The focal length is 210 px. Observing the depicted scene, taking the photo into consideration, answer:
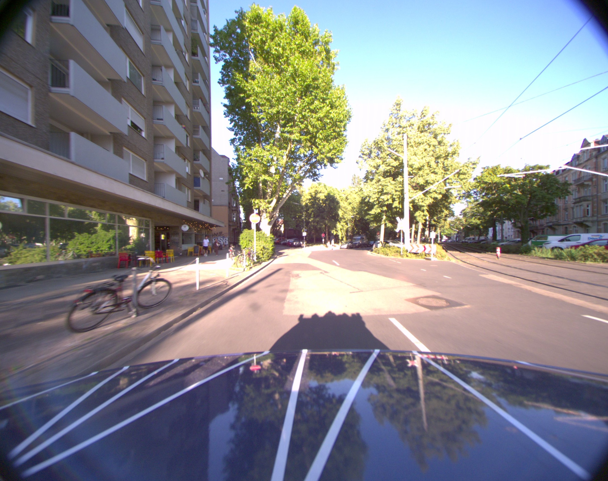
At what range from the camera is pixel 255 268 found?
12090 millimetres

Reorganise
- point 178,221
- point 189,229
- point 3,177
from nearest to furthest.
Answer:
point 3,177
point 178,221
point 189,229

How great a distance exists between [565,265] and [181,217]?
2630cm

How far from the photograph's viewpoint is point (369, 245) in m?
52.6

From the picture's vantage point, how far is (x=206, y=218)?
2154cm

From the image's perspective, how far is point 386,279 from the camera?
359 inches

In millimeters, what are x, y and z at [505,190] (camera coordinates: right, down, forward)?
(25672, -6647, 27349)

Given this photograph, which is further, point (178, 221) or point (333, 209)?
point (333, 209)

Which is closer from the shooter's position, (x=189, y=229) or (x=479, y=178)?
(x=189, y=229)

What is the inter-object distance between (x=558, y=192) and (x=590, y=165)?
89.7 feet

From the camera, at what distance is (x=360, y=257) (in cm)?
2070

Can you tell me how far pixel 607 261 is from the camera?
38.6ft

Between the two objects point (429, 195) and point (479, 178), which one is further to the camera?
point (479, 178)

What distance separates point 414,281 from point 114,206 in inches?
592

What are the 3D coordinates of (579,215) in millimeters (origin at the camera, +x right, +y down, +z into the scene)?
(53039, -5325, 41296)

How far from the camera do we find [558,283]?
810cm

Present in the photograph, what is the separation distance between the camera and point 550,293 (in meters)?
6.67

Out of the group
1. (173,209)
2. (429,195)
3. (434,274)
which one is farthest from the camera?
(429,195)

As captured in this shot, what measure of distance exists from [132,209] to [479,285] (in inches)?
687

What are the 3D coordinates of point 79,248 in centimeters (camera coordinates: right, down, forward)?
(-1803, 41, 1702)

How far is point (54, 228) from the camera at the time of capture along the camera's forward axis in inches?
333

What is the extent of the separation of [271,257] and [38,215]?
39.6 feet

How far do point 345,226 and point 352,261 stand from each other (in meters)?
31.4
